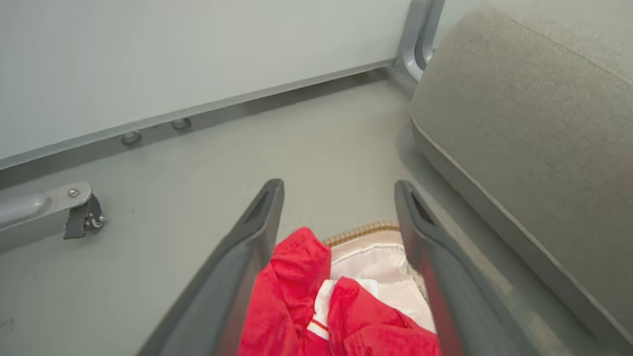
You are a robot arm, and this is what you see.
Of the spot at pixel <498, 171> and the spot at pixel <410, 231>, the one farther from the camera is the spot at pixel <498, 171>.
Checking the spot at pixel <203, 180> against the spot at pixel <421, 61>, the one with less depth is the spot at pixel <203, 180>.
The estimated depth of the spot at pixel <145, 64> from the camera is 45.1 cm.
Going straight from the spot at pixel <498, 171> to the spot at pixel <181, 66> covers 54.6 cm.
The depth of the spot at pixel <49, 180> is 52.5 cm.
